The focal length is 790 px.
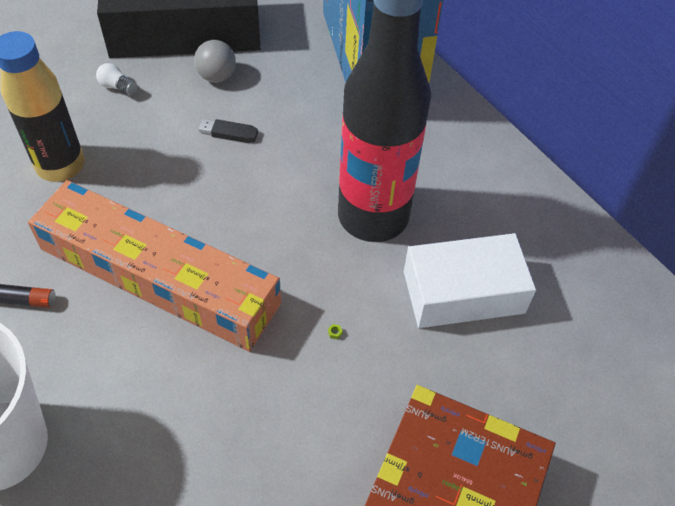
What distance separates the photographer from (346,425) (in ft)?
1.817

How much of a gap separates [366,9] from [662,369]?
0.352m

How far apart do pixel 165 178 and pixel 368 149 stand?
0.677 ft

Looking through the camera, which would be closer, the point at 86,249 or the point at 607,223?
the point at 86,249

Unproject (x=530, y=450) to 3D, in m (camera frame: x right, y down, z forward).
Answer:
(0.124, 0.127, 0.509)

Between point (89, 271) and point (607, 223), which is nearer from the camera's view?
point (89, 271)

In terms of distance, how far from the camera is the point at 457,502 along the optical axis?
19.24 inches

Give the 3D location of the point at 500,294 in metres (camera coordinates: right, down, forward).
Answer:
(0.118, 0.030, 0.577)

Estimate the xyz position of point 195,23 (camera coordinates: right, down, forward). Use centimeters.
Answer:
(-13.1, -21.1, 73.0)

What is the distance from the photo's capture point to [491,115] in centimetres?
72.7

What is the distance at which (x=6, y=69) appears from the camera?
57.3 cm

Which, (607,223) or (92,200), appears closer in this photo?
(92,200)

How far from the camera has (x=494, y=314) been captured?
23.68 inches

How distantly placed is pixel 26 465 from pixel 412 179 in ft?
1.093

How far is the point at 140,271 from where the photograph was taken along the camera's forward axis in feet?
1.886

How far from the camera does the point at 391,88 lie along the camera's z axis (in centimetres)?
51.4

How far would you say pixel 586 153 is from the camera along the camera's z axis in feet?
3.810

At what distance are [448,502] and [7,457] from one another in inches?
10.64

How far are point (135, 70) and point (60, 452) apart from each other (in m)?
0.371

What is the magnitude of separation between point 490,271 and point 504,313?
0.125 feet

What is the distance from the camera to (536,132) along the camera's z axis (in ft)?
4.054
